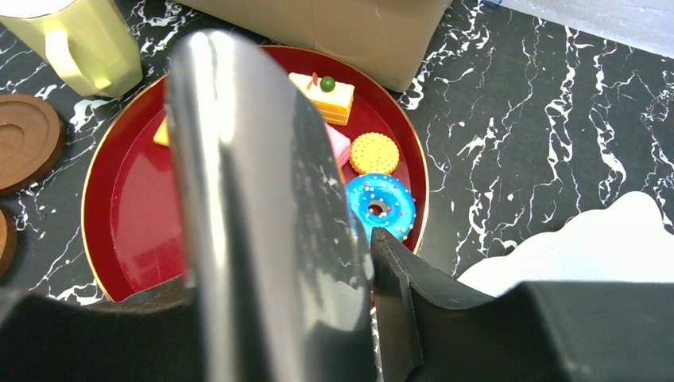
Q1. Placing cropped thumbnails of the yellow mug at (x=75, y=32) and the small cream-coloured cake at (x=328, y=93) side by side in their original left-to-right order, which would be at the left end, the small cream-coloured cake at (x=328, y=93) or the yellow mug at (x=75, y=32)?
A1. The yellow mug

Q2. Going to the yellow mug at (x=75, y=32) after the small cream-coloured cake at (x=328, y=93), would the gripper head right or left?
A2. Left

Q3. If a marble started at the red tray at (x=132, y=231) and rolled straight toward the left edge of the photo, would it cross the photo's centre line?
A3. No

